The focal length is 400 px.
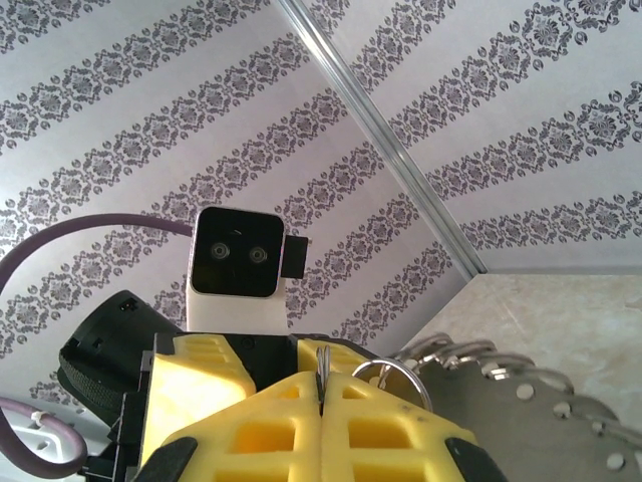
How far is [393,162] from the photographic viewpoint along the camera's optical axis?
84.8 centimetres

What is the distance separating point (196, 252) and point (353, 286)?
0.65 m

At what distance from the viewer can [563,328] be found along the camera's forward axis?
53.6 cm

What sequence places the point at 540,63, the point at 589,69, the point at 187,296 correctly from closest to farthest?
the point at 187,296, the point at 589,69, the point at 540,63

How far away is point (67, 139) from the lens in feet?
2.22

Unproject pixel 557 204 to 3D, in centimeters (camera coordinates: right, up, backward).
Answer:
(37.1, 6.4, -61.6)

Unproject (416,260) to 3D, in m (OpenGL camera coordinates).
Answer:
(0.209, -0.034, -0.863)

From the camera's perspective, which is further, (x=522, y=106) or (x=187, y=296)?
(x=522, y=106)

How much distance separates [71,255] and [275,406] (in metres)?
0.73

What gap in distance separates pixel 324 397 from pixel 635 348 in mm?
507

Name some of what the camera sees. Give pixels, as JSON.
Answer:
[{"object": "keyring", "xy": [423, 391]}]

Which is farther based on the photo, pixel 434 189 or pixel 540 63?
pixel 434 189

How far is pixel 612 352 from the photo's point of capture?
1.472ft

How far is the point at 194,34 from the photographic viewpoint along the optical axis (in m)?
0.75

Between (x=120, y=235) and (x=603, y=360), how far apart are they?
2.418 feet

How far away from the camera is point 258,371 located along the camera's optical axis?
180 millimetres

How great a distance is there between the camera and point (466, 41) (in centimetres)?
56.4

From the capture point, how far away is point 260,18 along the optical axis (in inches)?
31.06
